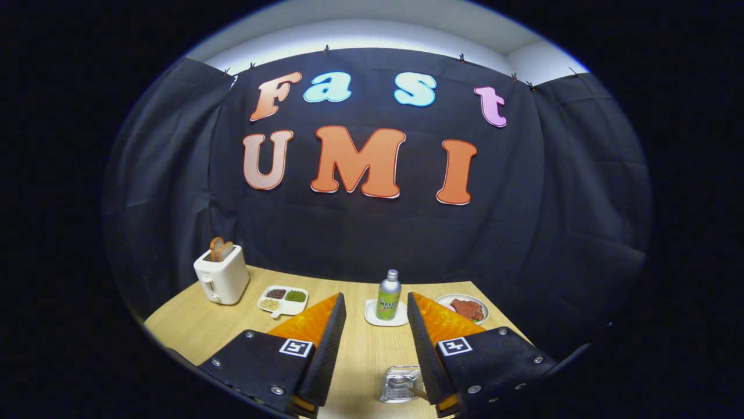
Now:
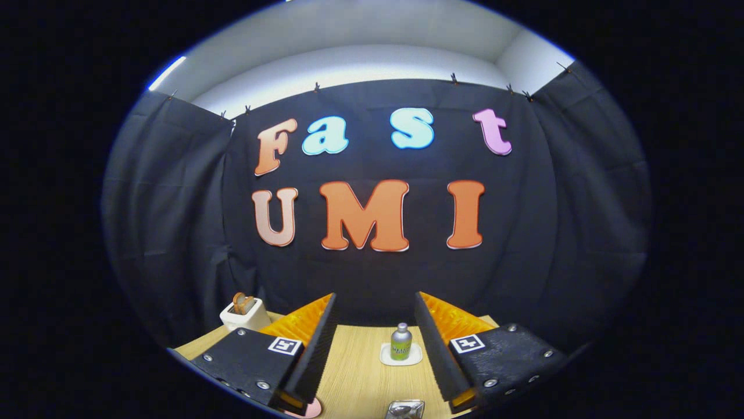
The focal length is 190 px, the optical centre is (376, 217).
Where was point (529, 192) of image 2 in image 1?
[518, 164]
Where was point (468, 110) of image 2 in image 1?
[470, 84]
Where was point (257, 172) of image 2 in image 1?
[252, 117]
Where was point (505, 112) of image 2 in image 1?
[506, 93]
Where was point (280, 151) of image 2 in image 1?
[280, 99]
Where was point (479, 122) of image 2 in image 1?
[479, 95]
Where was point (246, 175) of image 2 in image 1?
[239, 122]
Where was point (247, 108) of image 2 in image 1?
[252, 65]
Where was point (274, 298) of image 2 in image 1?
[254, 251]
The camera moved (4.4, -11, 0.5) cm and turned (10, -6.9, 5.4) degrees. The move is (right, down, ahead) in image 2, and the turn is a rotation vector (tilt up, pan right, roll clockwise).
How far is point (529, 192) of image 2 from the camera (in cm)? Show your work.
Match in image 1: (518, 164)
Lens distortion: too large to triangulate
Estimated depth ~ 63.5 cm
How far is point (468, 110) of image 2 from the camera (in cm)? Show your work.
Match in image 1: (470, 84)
Lens distortion: too large to triangulate
Estimated depth ~ 66.3 cm
